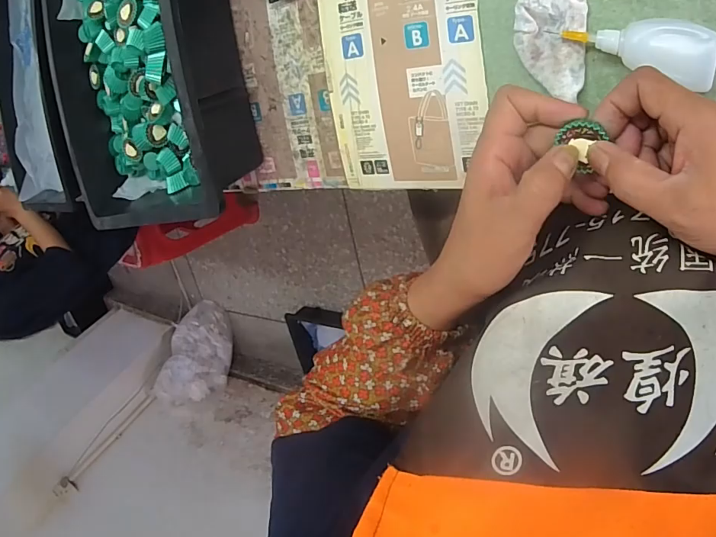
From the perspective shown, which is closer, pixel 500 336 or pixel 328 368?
pixel 500 336

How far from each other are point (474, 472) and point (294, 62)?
1.173 feet

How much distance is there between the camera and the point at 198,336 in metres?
2.022

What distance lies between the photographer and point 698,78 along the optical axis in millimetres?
207

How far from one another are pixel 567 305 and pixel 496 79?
169mm

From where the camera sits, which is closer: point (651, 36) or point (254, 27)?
point (651, 36)

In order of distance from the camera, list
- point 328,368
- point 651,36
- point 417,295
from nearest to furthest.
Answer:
point 651,36
point 417,295
point 328,368

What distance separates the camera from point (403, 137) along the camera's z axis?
36.9 cm

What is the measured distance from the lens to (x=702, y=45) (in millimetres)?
197

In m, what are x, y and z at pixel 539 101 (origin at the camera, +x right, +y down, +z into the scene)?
(0.103, -0.098, 0.248)

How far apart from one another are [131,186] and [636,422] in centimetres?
62.2

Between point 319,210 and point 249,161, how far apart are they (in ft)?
3.459

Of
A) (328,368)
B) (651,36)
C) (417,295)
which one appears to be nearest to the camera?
(651,36)

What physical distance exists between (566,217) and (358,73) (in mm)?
203

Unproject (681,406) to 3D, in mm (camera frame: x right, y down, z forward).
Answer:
(150, 71, 181)

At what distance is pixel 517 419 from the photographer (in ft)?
0.708

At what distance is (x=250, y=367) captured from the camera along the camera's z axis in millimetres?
2142

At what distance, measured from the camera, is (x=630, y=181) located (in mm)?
205

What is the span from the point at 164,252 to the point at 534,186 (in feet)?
4.407

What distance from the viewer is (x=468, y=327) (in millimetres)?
333

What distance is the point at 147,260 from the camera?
135.4cm

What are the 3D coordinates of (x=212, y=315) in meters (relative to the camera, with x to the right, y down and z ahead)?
(-0.684, 0.219, 2.100)

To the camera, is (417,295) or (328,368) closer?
(417,295)
